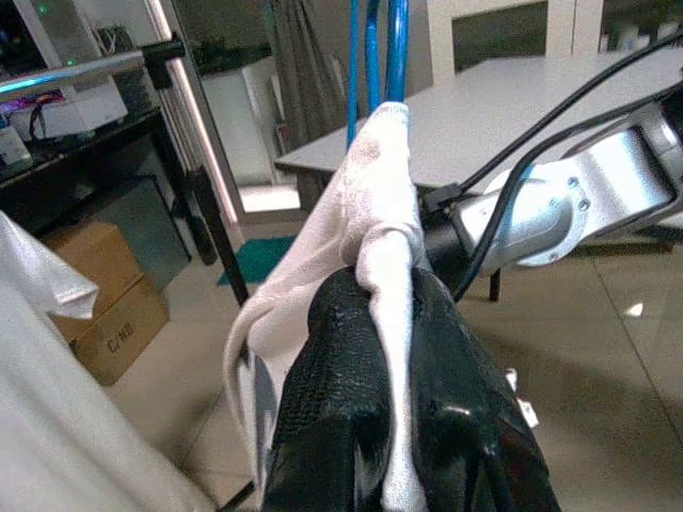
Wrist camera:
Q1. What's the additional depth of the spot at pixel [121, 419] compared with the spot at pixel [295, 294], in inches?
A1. 23.1

